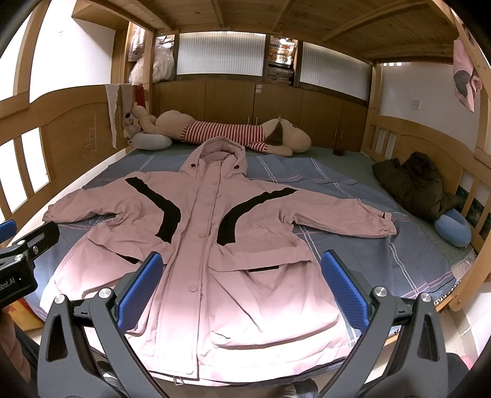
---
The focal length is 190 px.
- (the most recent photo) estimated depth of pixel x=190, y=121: 113.2 centimeters
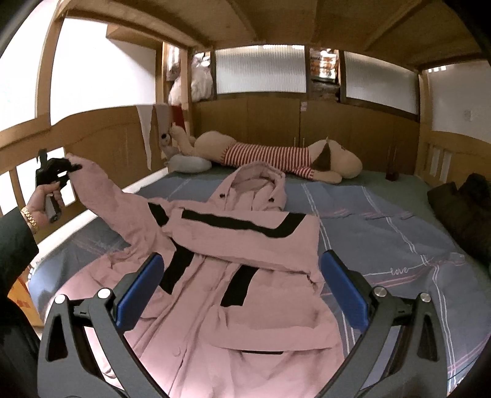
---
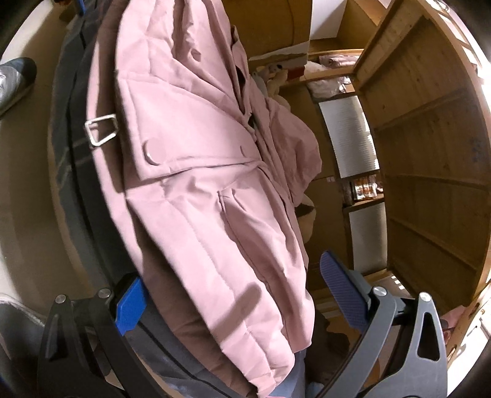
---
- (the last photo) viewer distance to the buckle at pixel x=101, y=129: 7.3 centimeters
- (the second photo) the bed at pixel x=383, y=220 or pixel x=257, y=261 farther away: The bed at pixel x=383, y=220
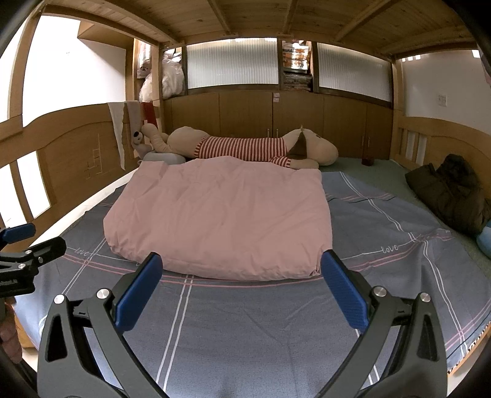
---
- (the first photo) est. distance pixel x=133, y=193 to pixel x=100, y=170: 49.0 centimeters
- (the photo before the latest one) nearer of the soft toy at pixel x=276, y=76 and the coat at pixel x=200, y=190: The coat
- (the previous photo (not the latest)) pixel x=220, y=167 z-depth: 15.9 centimeters
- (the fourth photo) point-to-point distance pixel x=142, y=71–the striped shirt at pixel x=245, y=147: 110.4 centimeters
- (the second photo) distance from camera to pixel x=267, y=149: 109.2 centimeters
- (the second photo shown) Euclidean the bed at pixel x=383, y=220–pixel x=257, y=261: 52.5 centimeters
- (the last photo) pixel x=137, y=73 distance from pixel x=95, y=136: 91.0 centimeters
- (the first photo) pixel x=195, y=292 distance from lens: 29.0 centimeters
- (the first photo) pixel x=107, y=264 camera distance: 27.7 centimeters
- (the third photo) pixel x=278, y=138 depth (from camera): 47.2 centimeters
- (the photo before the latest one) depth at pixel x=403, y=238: 110.2 centimeters
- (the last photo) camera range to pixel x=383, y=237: 42.5 centimeters
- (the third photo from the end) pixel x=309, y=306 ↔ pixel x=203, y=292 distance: 19.2 centimeters
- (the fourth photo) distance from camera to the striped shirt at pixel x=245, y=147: 105.0 centimeters
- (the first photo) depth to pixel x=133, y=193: 53.1 centimeters
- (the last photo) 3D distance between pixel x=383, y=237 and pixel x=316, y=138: 72.3 centimeters
